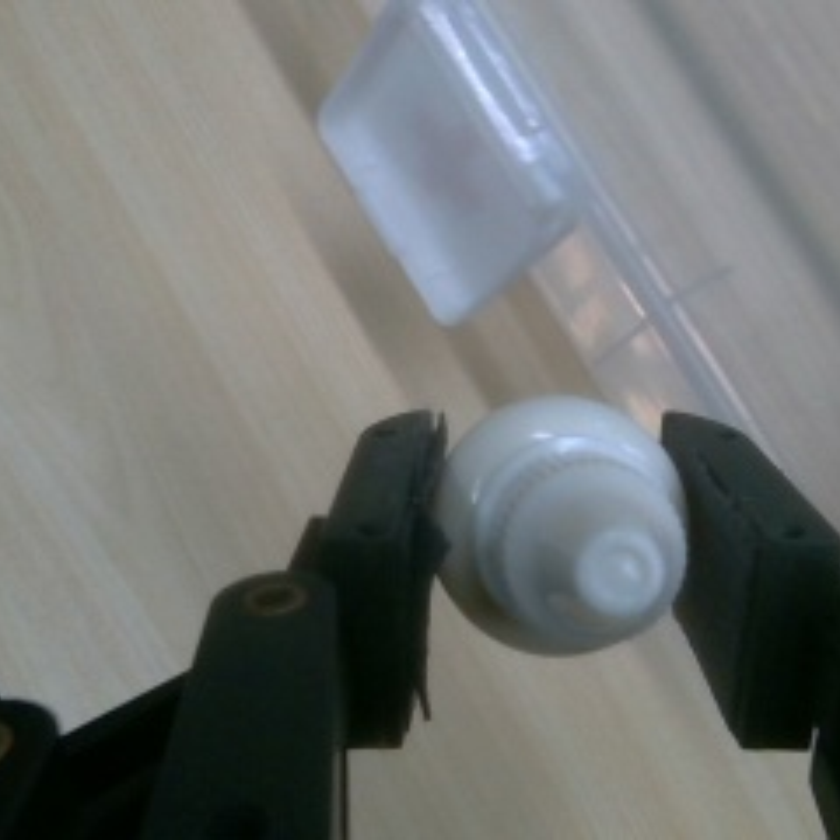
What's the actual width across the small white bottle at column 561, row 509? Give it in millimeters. Approximately 27 mm.
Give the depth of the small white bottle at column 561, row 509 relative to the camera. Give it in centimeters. Estimated at 7.8 cm.
